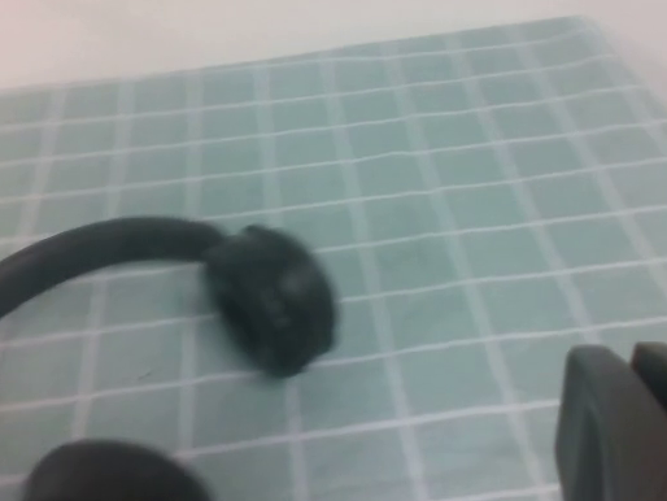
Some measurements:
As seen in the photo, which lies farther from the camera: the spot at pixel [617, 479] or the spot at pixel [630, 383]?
the spot at pixel [630, 383]
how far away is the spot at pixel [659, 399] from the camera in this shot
0.091 m
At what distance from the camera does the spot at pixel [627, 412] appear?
0.086 m
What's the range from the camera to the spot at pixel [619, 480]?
0.067 m
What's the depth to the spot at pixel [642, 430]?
0.081 m
